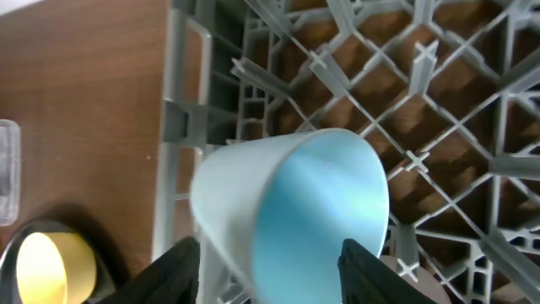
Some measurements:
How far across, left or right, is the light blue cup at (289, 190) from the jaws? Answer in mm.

Right by 12 millimeters

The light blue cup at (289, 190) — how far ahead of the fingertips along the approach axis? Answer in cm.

5.2 centimeters

